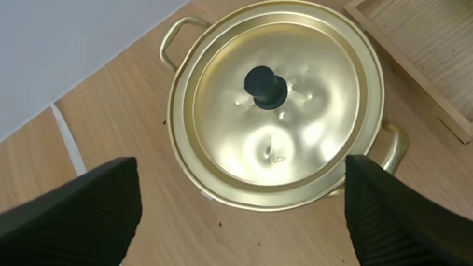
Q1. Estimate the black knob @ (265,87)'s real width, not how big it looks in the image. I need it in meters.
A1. Maybe 0.023 meters.

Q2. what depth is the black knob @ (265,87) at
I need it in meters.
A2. Roughly 0.251 meters from the viewpoint.

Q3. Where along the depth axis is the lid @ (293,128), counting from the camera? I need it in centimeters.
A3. 26.3 centimeters or so.

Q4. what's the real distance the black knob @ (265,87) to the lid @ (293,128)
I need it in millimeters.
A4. That's roughly 38 millimeters.

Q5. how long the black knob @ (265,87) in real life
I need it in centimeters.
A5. Roughly 3.4 centimeters at its longest.

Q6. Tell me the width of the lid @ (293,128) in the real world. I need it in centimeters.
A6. I'd put it at 16.8 centimeters.

